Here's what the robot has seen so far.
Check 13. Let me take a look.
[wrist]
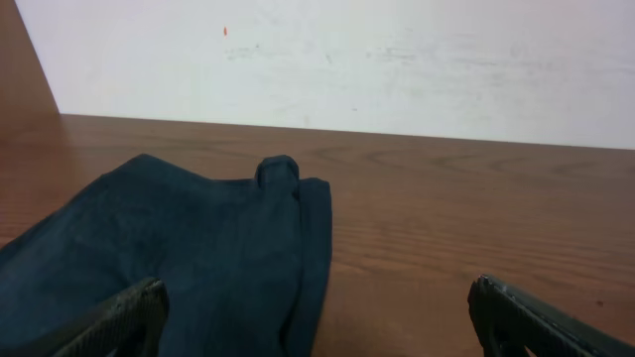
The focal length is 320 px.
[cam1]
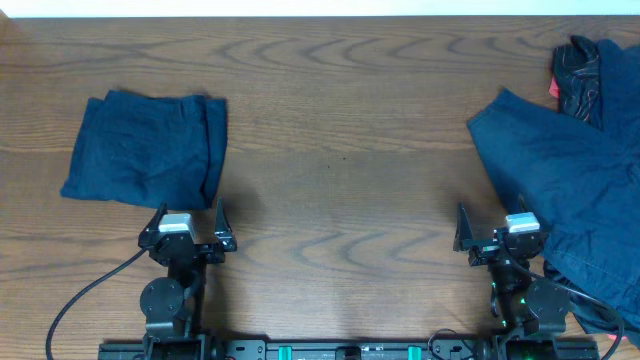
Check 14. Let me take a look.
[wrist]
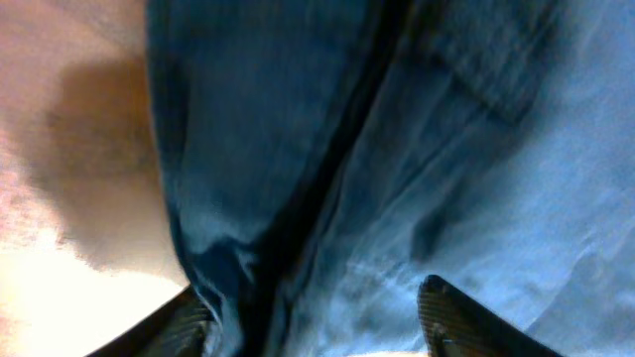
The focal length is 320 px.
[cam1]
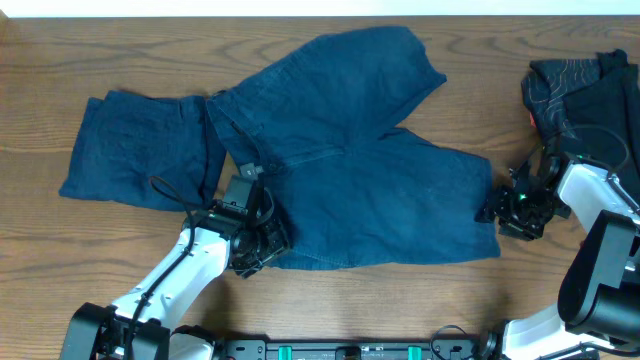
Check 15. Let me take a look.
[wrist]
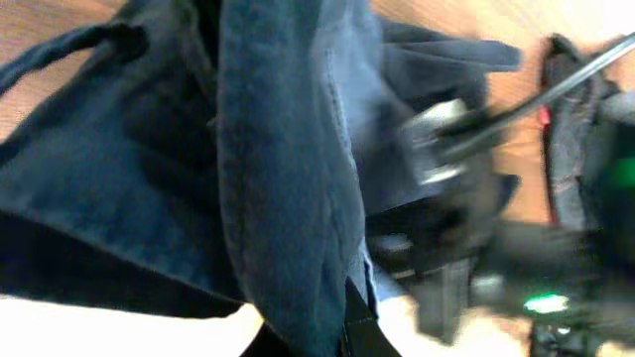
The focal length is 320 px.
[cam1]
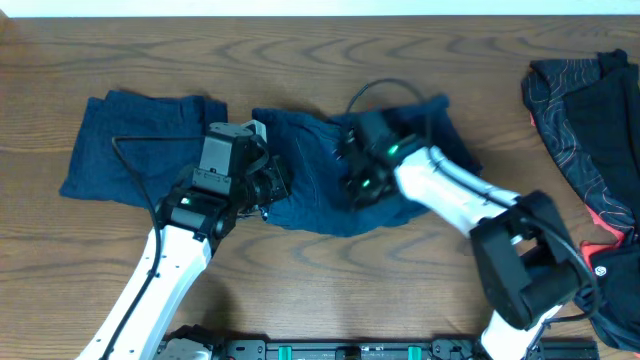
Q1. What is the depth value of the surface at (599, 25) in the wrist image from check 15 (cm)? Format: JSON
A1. {"estimate_cm": 64.0}

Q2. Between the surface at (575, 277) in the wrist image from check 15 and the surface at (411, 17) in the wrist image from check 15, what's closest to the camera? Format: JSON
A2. {"estimate": "surface at (575, 277) in the wrist image from check 15"}

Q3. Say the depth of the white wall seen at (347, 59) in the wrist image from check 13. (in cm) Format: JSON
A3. {"estimate_cm": 55.0}

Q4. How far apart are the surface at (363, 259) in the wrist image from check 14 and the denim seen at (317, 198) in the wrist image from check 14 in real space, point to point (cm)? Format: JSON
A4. {"estimate_cm": 3.0}

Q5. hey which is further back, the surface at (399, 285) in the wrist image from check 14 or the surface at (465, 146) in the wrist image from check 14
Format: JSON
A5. {"estimate": "surface at (399, 285) in the wrist image from check 14"}

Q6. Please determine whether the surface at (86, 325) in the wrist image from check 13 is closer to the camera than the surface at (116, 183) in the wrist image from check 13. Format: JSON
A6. {"estimate": true}

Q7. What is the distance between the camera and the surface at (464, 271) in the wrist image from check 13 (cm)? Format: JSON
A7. {"estimate_cm": 32.6}

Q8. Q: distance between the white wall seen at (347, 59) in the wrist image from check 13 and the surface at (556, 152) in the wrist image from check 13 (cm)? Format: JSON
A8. {"estimate_cm": 40.9}

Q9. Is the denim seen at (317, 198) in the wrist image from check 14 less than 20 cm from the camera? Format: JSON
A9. {"estimate": true}

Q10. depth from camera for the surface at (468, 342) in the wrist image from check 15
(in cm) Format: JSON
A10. {"estimate_cm": 42.0}

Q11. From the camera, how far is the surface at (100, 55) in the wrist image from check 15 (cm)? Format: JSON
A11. {"estimate_cm": 19.3}

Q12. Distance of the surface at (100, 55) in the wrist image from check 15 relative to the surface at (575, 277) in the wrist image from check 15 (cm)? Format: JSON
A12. {"estimate_cm": 28.4}

